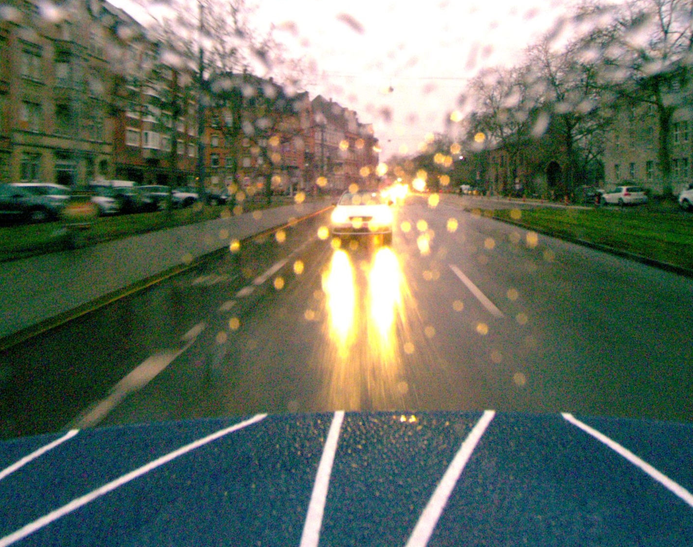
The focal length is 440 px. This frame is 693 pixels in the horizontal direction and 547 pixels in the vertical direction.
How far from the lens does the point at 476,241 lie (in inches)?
485

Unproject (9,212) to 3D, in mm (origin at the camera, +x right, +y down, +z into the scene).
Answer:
(-10526, -1953, 13564)

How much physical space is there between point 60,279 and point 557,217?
18.1 m

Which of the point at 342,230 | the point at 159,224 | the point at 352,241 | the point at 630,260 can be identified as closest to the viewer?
the point at 630,260

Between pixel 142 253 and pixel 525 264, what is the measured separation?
8191 millimetres

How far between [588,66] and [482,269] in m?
31.7

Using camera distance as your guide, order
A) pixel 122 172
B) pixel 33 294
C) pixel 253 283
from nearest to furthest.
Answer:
1. pixel 33 294
2. pixel 253 283
3. pixel 122 172

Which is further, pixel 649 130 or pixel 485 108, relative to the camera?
pixel 485 108

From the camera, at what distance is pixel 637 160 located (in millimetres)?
48439

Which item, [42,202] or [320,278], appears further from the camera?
[42,202]

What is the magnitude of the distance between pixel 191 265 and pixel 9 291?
10.2 feet

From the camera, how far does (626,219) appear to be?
17193 millimetres

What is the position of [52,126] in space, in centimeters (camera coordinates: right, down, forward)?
(-2153, -1071, 3068)

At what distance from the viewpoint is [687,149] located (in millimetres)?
40777

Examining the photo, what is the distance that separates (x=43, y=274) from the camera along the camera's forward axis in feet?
25.4

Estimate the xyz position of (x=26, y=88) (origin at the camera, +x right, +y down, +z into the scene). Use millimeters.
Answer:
(-21900, -12543, 28171)

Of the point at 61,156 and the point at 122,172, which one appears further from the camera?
the point at 122,172

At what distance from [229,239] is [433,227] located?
24.7 ft

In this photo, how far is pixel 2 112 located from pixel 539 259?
32806 mm

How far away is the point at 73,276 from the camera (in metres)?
7.65

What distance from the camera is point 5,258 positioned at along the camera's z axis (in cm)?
799

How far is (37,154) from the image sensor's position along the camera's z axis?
30.1m

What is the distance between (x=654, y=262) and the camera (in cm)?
809
